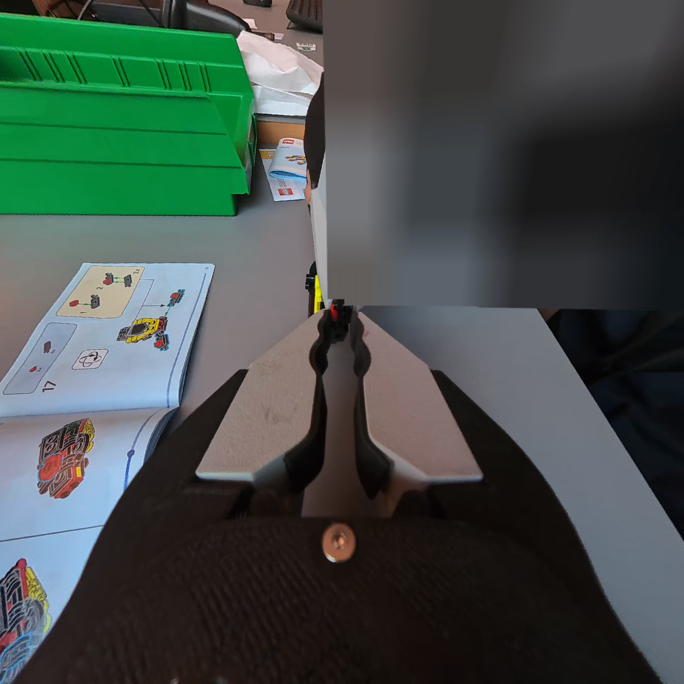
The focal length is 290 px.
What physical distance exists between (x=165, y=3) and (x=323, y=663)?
802 millimetres

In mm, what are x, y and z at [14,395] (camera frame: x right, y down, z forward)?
(-192, 31, 168)

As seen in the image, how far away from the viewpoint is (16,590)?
0.370ft

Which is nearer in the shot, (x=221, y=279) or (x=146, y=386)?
(x=146, y=386)

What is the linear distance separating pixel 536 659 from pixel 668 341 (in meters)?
0.271

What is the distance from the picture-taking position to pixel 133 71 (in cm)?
33.5

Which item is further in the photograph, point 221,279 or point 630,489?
point 221,279

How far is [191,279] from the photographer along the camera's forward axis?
0.787 ft

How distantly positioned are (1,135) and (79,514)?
0.285m

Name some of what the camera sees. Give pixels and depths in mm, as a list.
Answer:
- folded leaflet (286, 166): 354 mm
- green bin (118, 129): 220 mm

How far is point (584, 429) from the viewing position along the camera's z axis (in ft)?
0.626

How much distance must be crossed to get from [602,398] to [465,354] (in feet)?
0.348

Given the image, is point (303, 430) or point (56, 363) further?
point (56, 363)

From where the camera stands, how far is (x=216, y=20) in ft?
1.607

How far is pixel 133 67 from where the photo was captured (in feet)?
1.089

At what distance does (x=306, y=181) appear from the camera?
1.135ft

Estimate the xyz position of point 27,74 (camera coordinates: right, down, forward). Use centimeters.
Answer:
(-35.7, -30.4, 32.6)

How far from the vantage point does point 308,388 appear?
0.286ft
